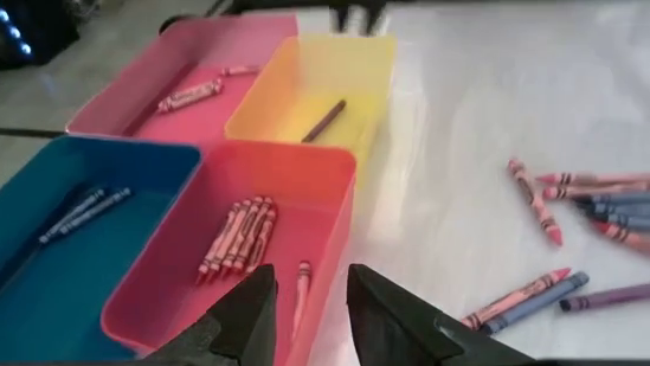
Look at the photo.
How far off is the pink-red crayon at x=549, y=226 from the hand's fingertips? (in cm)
26.5 cm.
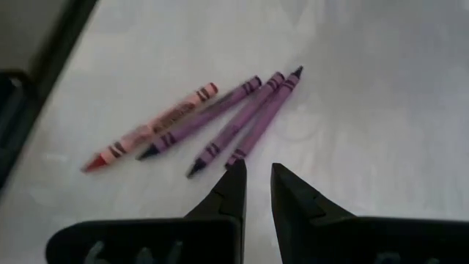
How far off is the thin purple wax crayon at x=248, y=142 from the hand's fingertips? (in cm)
5.4 cm.
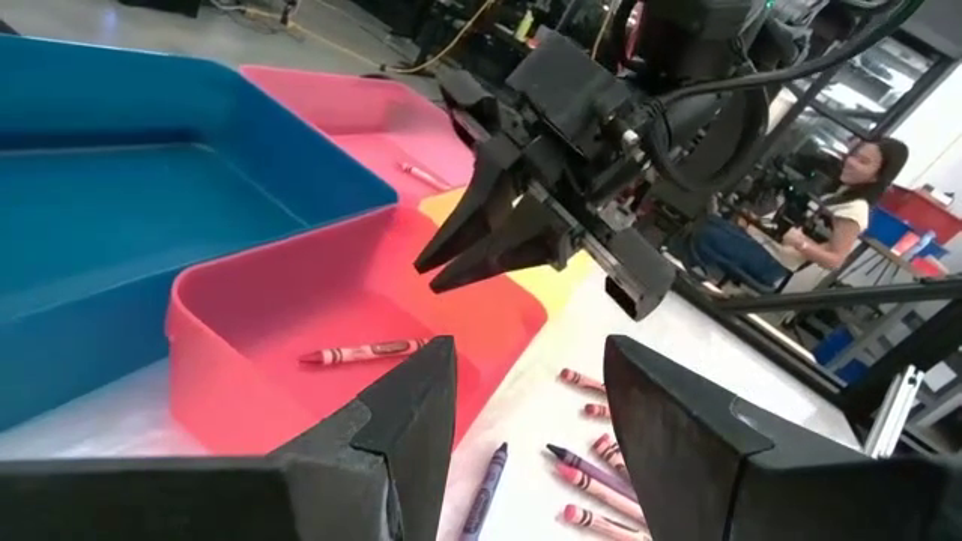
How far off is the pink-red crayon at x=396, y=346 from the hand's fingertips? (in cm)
22.1 cm.
